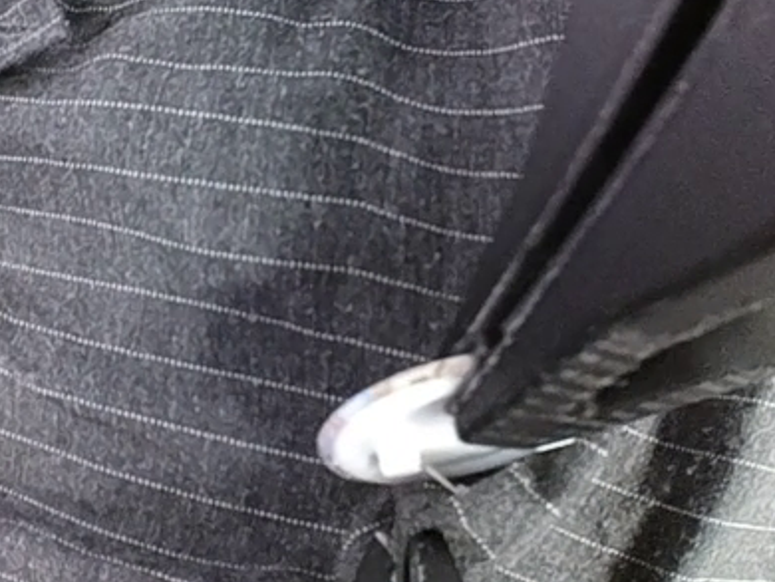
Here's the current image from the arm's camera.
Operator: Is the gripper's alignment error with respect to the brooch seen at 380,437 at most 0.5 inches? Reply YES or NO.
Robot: NO
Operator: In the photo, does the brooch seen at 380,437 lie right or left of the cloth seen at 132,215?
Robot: Right
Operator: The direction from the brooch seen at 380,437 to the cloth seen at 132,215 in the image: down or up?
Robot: Up
